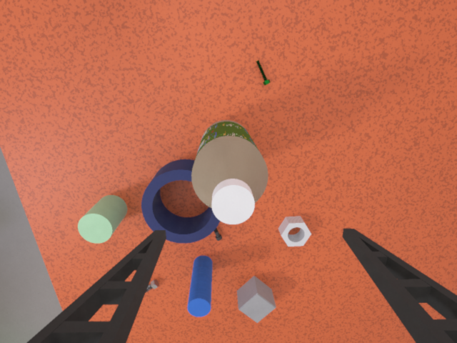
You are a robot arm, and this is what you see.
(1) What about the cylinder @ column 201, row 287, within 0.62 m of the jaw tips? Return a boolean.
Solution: True
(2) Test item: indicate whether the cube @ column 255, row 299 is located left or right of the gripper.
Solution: Right.
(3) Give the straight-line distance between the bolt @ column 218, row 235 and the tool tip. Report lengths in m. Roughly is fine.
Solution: About 0.30 m.
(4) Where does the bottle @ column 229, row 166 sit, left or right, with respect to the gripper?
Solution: Left.
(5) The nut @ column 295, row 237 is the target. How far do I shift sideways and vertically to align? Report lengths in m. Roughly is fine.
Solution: Right: 0.09 m / down: 0.16 m.
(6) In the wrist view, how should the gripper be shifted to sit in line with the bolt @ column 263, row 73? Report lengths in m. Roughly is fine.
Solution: Right: 0.03 m / up: 0.07 m.
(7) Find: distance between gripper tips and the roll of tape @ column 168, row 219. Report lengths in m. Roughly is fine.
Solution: About 0.28 m.
